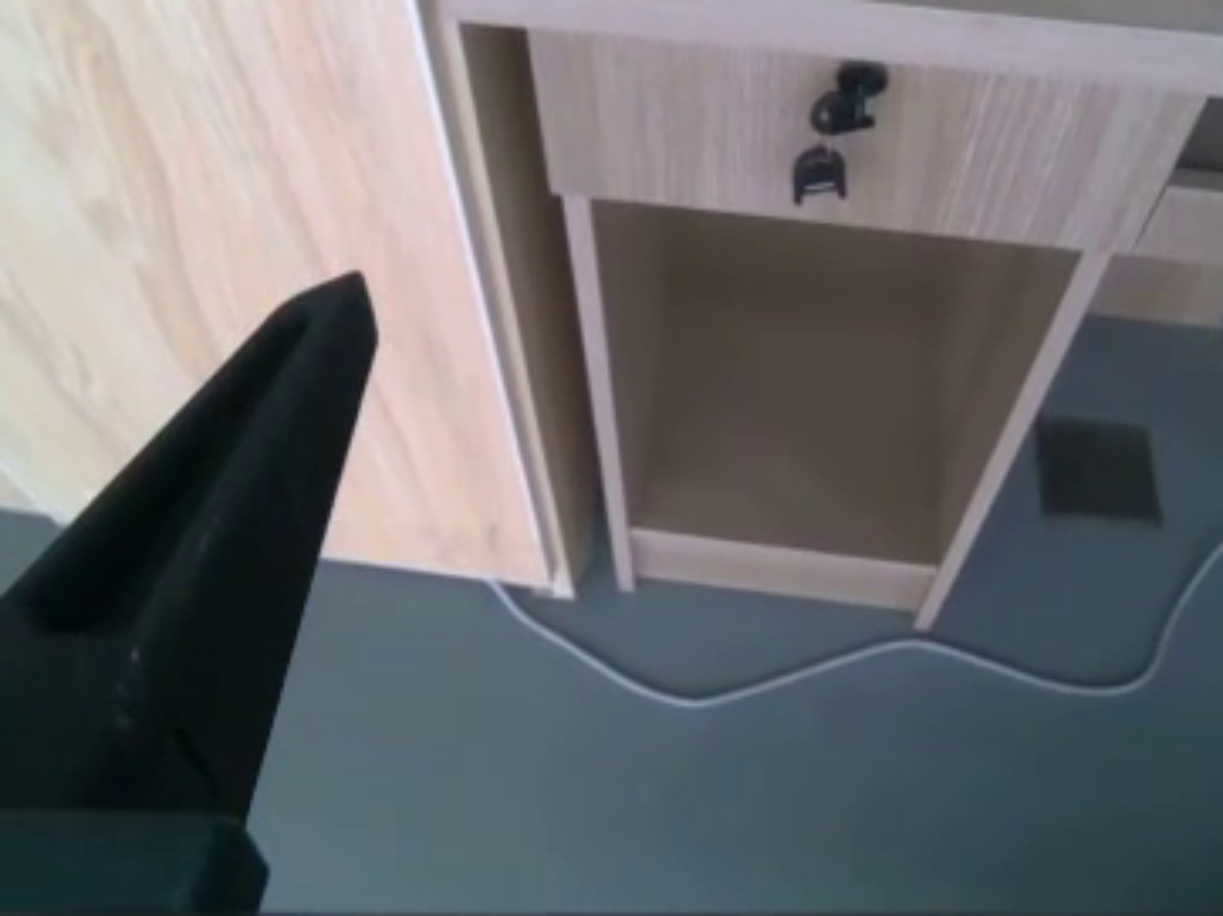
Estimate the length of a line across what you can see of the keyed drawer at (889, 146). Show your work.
Real size ≈ 27.4 cm
Edges: (541, 111), (1167, 174)
Size in the image = √((1167 - 541)² + (174 - 111)²) = 629 px
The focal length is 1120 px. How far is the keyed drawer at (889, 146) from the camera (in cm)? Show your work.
Distance from the camera = focal length × real size / size in the image = 1120 × 27.4 / 629 = 48.8 cm
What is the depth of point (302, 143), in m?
0.51
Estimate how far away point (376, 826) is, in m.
0.88
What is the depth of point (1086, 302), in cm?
58.7
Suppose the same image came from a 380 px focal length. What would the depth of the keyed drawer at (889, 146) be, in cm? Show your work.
Distance from the camera = focal length × real size / size in the image = 380 × 27.4 / 629 = 16.6 cm
